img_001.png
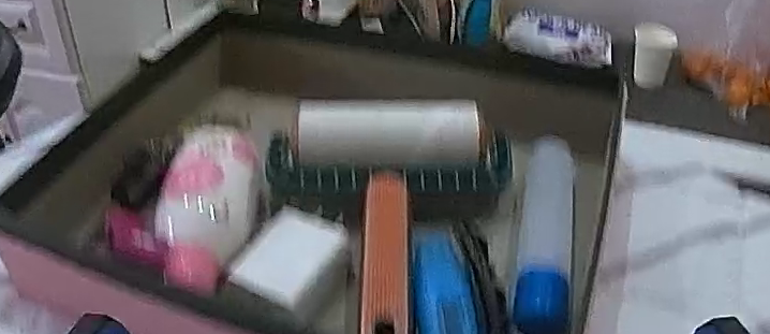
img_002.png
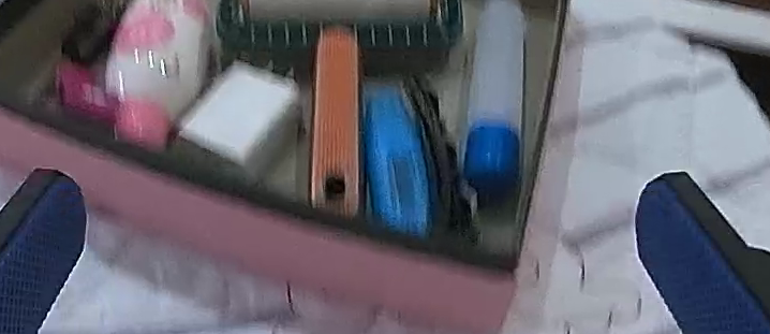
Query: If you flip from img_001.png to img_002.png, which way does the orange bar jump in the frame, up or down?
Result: up
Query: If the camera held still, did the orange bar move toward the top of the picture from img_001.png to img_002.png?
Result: yes
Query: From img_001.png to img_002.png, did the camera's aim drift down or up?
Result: down
